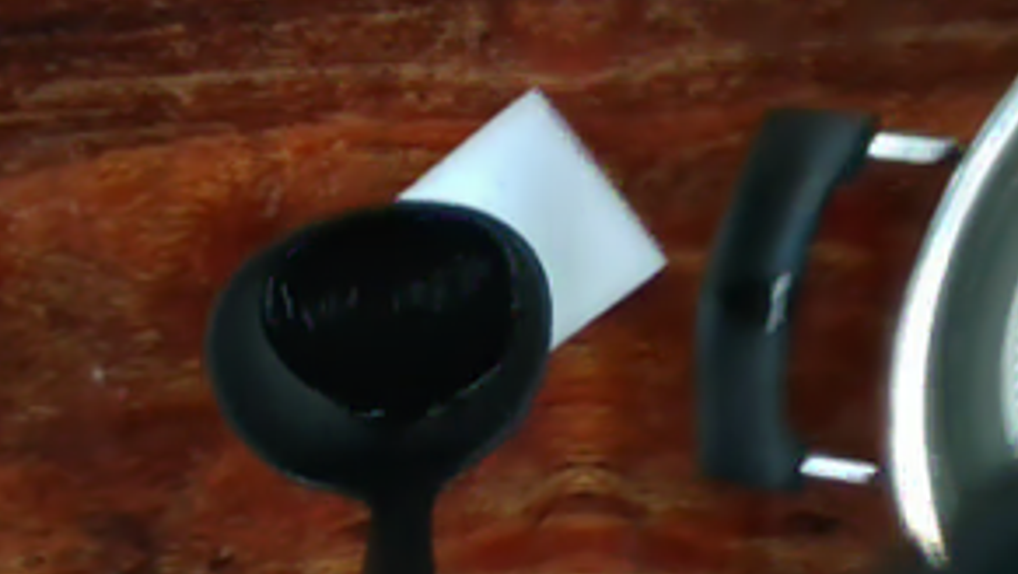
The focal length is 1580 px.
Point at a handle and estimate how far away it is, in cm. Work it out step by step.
Pixel: (806, 155)
Edges: (734, 479), (809, 109)
Apparent size = √((809 − 734)² + (479 − 109)²) = 378 px
Physical size ≈ 10.0 cm
Distance from the camera = focal length × physical size ÷ apparent size = 1580 × 10.0 ÷ 378 = 41.8 cm
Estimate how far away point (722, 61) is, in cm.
51.5
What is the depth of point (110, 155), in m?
0.550
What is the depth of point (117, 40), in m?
0.544
